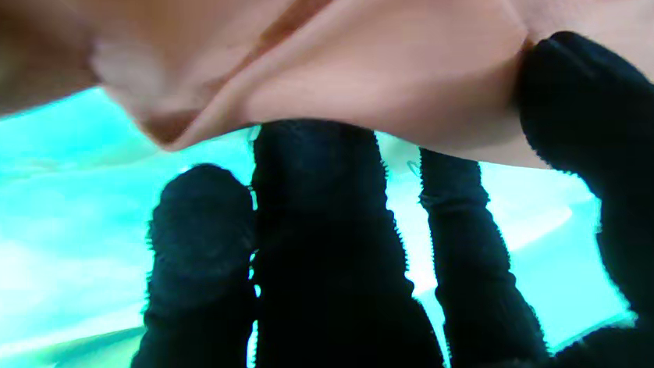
<question>Pixel [154, 55] and pixel [28, 73]: distance, in mm?</question>
<answer>24</answer>
<question>distance from camera to pixel [28, 73], in mm?</question>
<answer>86</answer>
<question>Tell which is farther away: pixel [89, 115] or pixel [247, 65].</question>
<answer>pixel [89, 115]</answer>
<question>Estimate the true distance between pixel [44, 266] and pixel [25, 283]. Measure in mm.</question>
<answer>21</answer>
<question>Judging from the image, how far is pixel [89, 115] from pixel [13, 366], in mm?</question>
<answer>251</answer>
<question>Pixel [44, 266] — depth, in mm?</question>
<answer>183</answer>
